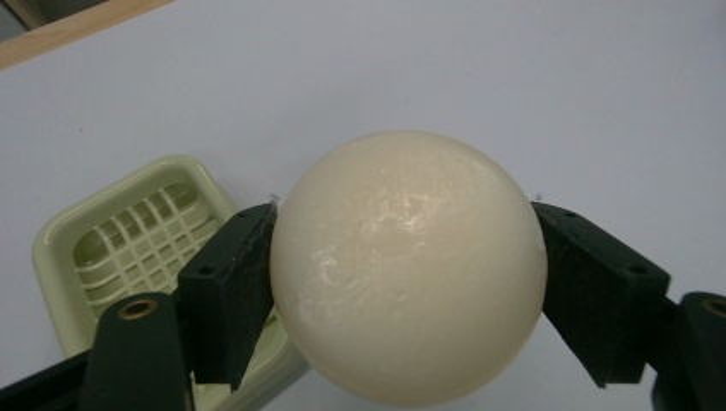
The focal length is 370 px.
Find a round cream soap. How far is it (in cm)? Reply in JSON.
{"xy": [410, 261], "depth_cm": 7.2}
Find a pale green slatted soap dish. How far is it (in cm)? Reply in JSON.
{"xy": [113, 247], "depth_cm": 18.5}
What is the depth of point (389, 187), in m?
0.079
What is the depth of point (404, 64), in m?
0.260
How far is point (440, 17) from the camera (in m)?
0.281
